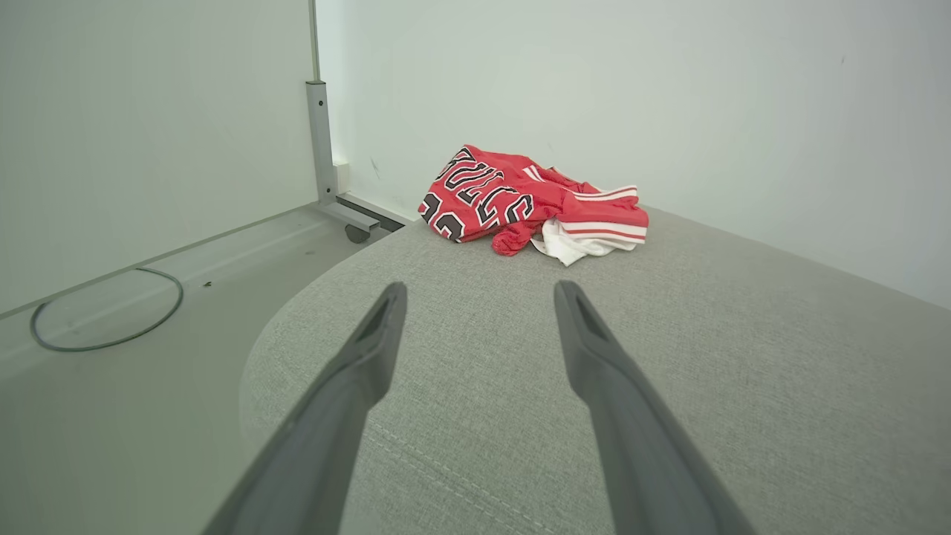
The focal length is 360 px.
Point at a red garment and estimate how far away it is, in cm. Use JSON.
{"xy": [496, 194], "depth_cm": 36.3}
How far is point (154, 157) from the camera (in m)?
0.625
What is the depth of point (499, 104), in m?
0.737
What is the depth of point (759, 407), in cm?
23.1
